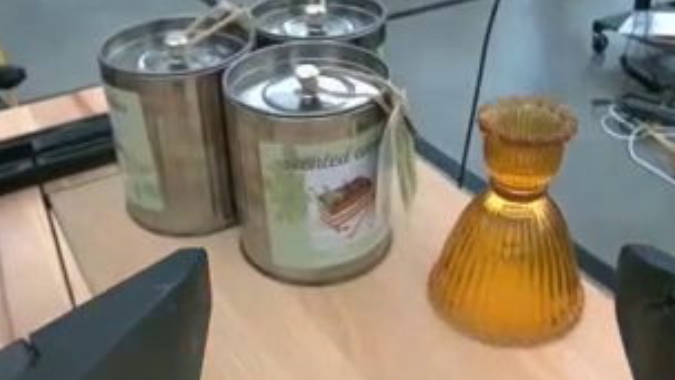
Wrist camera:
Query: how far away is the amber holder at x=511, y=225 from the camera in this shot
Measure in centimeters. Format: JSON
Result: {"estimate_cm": 30.0}
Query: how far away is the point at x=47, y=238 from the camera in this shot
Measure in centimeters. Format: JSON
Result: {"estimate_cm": 61.8}
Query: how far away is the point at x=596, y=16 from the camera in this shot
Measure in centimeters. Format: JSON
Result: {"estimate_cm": 331.6}
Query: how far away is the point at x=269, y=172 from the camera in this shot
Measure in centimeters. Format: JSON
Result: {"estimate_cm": 30.9}
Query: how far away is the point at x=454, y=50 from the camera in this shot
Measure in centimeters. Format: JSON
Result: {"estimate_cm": 309.9}
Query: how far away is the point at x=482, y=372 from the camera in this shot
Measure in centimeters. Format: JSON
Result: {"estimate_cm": 29.3}
